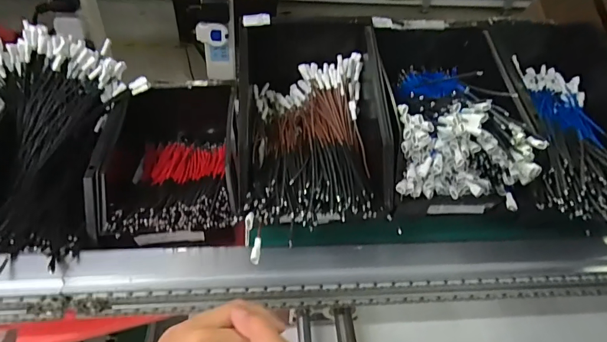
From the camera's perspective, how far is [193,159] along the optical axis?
59.9 cm

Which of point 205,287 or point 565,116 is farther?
point 565,116

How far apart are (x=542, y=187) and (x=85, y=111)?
585 mm

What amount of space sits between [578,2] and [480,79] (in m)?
1.106

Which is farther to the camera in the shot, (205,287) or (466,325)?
(466,325)

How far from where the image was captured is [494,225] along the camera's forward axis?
453 mm

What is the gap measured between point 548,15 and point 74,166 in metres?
1.424

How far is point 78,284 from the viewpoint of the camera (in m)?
0.399

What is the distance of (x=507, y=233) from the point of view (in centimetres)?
45.8

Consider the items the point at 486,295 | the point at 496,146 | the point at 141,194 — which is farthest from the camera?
the point at 141,194

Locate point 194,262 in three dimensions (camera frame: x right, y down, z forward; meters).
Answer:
(-0.115, 0.097, 0.423)

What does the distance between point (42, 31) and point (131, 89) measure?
0.428 feet

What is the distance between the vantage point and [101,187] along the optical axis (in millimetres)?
459

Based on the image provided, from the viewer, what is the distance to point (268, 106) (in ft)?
1.759

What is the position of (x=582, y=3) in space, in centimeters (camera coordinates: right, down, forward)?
(89.1, -53.5, 128.8)

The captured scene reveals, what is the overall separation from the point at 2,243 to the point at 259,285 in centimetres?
29.1

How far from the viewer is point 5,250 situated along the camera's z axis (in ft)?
1.442

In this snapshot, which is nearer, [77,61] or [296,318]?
[296,318]

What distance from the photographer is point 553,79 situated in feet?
1.864

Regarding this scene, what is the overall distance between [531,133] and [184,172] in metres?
0.432

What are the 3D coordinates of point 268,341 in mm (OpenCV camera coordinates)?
(-26, 127, 299)

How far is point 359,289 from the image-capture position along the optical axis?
0.423m

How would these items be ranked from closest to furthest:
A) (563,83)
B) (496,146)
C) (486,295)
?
(496,146)
(486,295)
(563,83)
